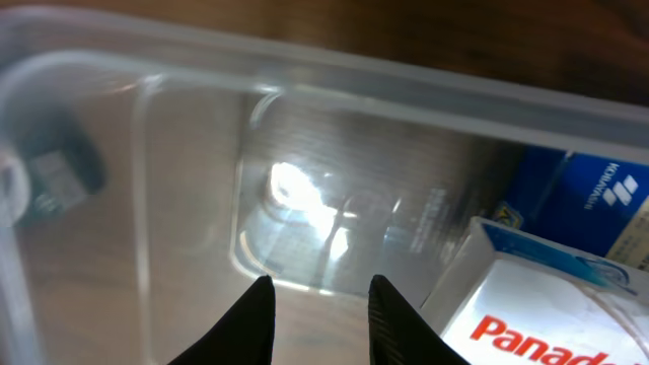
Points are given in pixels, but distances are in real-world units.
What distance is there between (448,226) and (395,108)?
0.061 meters

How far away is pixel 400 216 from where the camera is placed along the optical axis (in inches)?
6.07

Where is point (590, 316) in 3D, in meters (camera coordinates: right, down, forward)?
(0.077, 0.039, 0.093)

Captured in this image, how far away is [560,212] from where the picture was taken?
4.77 inches

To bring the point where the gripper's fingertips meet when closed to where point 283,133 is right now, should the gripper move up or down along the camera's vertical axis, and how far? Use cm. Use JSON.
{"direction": "up", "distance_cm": 5.6}

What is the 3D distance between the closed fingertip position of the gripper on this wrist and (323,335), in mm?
109

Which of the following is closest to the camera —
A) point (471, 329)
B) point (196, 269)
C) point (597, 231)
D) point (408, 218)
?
point (471, 329)

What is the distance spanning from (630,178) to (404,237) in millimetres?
86

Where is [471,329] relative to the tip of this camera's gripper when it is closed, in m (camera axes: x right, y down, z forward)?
(0.046, 0.010, 0.004)

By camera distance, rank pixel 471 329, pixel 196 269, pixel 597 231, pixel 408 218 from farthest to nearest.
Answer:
pixel 196 269
pixel 408 218
pixel 597 231
pixel 471 329

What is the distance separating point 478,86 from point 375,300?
0.094 m

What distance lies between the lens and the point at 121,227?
0.174 meters

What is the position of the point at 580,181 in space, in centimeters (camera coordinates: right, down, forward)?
(9.3, 0.0, 11.7)

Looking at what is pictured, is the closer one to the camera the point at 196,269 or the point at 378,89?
the point at 378,89

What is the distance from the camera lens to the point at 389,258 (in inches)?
6.45

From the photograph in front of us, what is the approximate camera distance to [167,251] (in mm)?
177

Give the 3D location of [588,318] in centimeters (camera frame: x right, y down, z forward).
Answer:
(7.6, 3.9, 9.3)

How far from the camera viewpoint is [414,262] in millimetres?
163

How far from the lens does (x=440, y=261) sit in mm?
162

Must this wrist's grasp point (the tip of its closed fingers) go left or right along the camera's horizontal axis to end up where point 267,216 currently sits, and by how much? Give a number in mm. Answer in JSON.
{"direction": "left", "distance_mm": 26}

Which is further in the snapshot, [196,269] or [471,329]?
[196,269]

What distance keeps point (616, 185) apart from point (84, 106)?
21.8 centimetres

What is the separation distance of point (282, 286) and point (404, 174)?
8.9 cm

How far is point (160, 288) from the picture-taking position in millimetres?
188

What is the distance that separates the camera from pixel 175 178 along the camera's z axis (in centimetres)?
15.9

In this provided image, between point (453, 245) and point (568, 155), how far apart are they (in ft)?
0.204
